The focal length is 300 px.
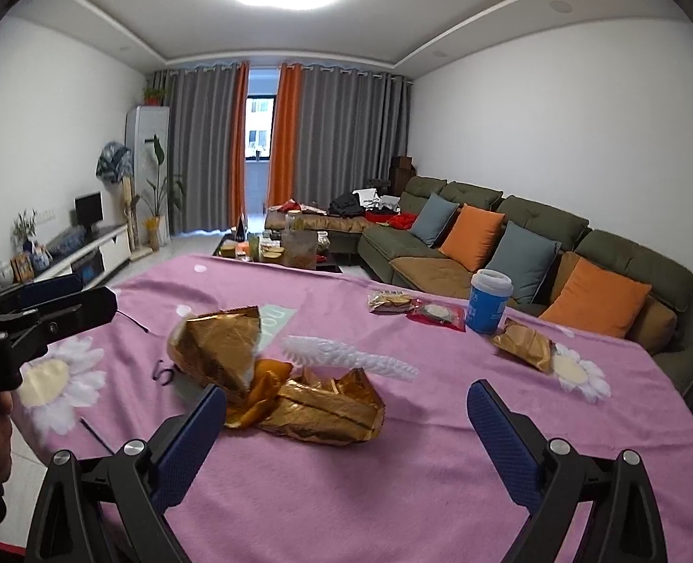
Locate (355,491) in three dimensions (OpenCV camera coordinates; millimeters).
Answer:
(6, 137, 160)

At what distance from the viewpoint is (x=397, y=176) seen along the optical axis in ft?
11.550

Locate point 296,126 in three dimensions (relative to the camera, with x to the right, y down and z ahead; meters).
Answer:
(-0.626, -1.980, 3.372)

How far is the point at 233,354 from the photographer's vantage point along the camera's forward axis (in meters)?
0.228

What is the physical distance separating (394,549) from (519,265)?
153.4 centimetres

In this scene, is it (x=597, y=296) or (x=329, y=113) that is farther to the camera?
(x=329, y=113)

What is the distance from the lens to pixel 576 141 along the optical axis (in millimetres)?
1303

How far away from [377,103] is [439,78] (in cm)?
93.9

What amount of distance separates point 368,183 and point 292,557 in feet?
12.258

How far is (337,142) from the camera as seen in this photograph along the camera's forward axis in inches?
140.35

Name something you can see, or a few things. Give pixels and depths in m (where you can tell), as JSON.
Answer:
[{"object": "white foam net sleeve", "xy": [351, 356]}, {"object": "pink flowered cloth", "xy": [440, 477], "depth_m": 0.170}]

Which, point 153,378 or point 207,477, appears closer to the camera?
point 207,477

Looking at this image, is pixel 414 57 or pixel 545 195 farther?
pixel 414 57

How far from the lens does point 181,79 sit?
107.81 inches

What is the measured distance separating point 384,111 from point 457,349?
398.1 cm

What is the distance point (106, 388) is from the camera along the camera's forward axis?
0.201 m

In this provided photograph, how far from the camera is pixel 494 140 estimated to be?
208.9 cm

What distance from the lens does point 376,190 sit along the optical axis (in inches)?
127.89
